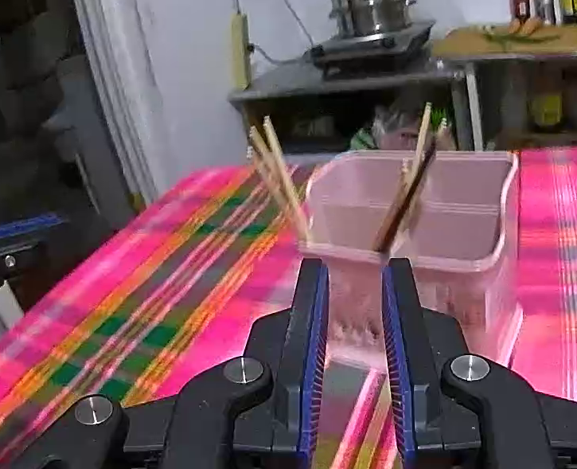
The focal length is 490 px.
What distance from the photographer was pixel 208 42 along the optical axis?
1374mm

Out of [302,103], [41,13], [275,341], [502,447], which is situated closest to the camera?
[502,447]

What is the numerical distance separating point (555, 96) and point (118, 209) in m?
1.783

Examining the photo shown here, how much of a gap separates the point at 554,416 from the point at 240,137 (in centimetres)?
155.0

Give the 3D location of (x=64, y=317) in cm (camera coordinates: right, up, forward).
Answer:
(-26.9, -10.7, 54.0)

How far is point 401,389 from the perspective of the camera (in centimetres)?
8.0

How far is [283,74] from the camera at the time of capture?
5.006 ft

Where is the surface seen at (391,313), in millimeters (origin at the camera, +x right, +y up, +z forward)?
(21, -17, 101)

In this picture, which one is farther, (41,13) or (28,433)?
(41,13)

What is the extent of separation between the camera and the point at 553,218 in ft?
1.534

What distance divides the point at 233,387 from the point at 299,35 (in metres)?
1.826

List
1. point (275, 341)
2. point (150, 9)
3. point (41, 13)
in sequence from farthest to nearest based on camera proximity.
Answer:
point (41, 13) → point (150, 9) → point (275, 341)

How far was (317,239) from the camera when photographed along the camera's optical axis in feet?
1.213

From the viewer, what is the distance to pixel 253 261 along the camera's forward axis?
55.6cm

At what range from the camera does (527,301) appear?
37.9cm

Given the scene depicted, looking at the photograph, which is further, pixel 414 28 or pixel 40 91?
pixel 40 91

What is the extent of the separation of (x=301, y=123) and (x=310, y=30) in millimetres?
454

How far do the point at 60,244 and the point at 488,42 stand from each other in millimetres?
1211

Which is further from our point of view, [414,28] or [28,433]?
[414,28]

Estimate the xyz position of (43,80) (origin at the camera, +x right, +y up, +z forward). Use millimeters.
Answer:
(-1669, 942, 2870)

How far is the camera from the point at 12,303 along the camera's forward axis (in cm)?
104.8

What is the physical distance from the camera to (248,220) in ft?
2.133

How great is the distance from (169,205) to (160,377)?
0.386 metres
